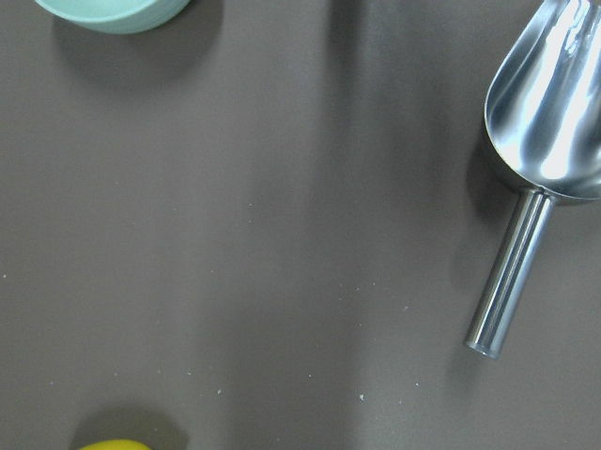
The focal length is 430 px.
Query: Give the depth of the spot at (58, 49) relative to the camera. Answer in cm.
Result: It's about 33.2 centimeters away.
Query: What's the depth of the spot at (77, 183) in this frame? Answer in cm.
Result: Roughly 32.3 centimeters.
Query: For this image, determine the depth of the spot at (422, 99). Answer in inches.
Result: The camera is 11.5 inches from the spot at (422, 99).
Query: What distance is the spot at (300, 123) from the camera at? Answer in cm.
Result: That's 30.3 centimeters.
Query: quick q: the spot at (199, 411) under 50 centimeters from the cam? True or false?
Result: true
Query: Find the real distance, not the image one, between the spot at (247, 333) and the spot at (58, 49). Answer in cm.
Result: Around 25.9 centimeters, point to point.
